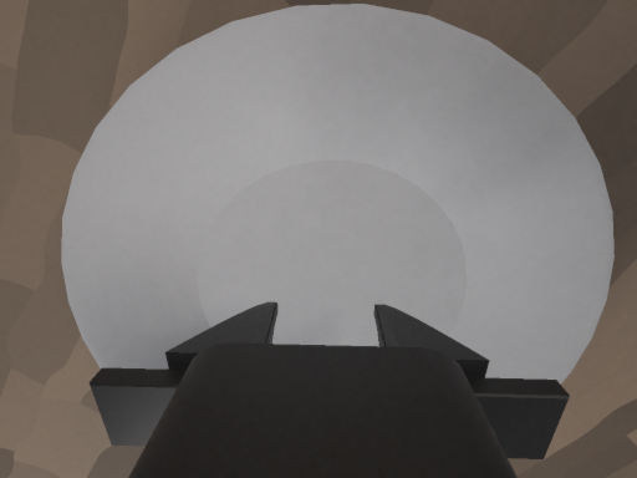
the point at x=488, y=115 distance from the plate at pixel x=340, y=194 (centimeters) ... 6.3
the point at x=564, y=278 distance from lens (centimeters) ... 13.8
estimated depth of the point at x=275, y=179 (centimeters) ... 13.9
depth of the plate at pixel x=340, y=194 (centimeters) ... 14.1
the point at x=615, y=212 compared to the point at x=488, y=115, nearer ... point at x=488, y=115
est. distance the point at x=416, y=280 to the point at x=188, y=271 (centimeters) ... 11.2
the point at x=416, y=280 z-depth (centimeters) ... 15.7
